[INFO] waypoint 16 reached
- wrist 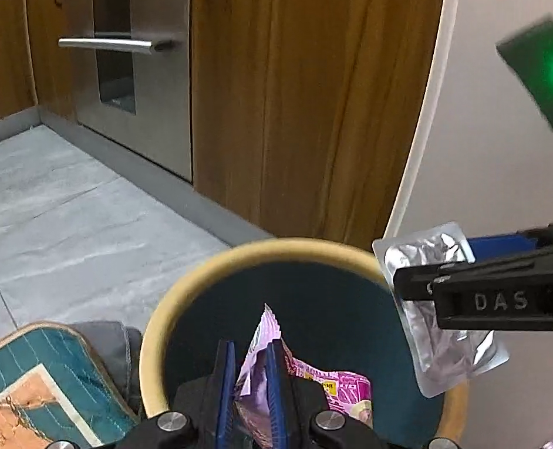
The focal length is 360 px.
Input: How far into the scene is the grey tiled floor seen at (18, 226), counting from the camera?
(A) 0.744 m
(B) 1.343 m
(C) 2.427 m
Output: A
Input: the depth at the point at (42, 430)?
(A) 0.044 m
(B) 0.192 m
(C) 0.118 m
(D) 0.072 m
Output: B
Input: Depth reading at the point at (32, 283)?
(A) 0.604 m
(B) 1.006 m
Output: A
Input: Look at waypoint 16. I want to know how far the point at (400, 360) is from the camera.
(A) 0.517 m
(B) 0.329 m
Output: B
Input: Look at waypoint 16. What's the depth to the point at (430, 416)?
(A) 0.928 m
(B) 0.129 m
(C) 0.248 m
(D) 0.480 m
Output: C
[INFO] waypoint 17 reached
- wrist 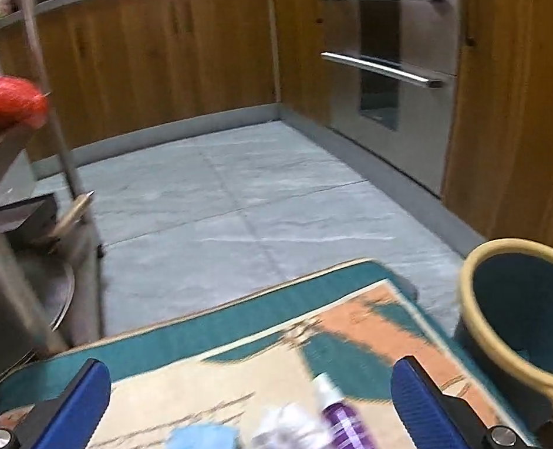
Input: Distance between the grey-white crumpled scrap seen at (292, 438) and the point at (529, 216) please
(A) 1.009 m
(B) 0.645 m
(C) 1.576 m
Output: B
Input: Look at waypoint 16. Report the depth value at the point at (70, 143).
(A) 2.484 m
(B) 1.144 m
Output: B
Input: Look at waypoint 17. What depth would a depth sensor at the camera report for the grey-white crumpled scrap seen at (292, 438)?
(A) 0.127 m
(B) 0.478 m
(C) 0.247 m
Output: C
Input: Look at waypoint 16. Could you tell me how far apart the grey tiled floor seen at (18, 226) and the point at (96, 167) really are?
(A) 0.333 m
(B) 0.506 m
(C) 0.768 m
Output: A
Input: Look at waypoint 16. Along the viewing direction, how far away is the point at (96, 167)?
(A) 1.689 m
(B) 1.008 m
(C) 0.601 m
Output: B
